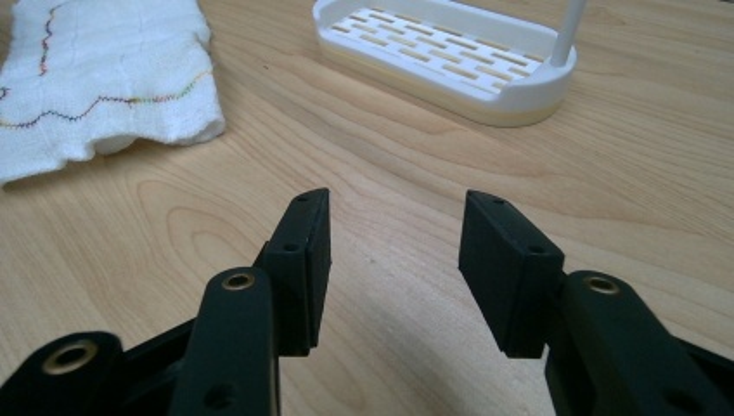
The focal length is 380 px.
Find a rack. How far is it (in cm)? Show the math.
Pixel: (445, 58)
Edge pixels: (340, 63), (575, 63)
Span in the image = 575 - 340 = 235 px
Actual span: about 13.5 cm
Distance = focal length * actual span / span in the image = 380 * 13.5 / 235 = 21.8 cm
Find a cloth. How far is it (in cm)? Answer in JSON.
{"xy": [96, 73], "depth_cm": 20.8}
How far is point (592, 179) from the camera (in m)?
0.170
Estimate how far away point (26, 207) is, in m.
0.186
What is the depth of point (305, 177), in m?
0.185
